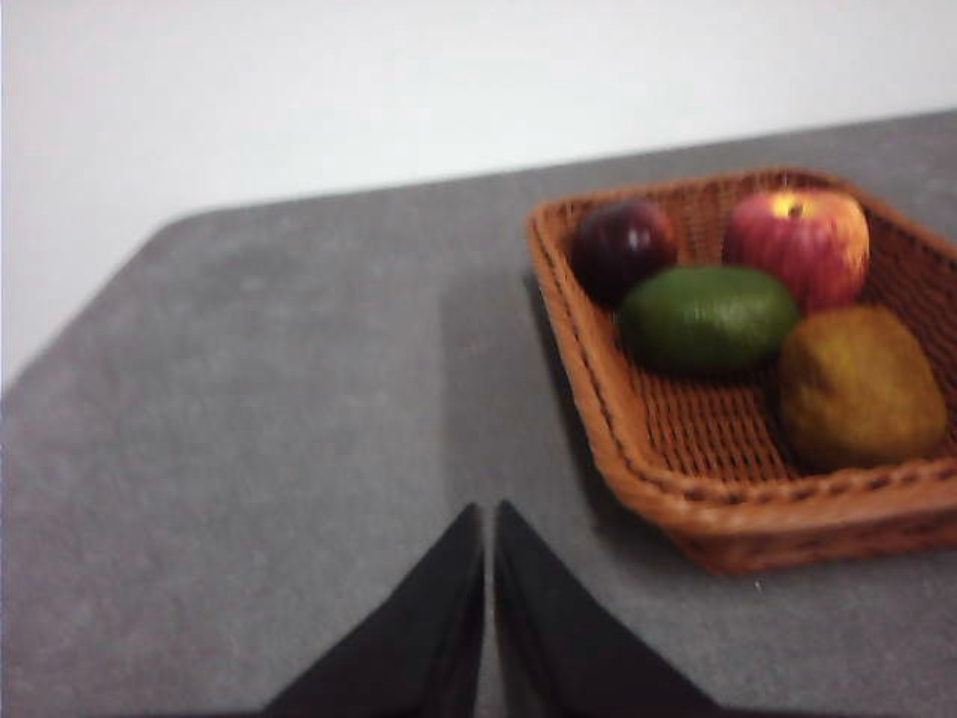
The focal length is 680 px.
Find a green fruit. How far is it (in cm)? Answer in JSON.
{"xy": [693, 320], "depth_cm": 31.1}
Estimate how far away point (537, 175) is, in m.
0.686
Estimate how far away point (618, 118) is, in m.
0.692
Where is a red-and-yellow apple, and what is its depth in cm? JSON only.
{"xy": [802, 235], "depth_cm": 33.1}
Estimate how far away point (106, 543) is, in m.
0.302
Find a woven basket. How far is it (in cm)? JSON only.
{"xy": [693, 455], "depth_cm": 29.3}
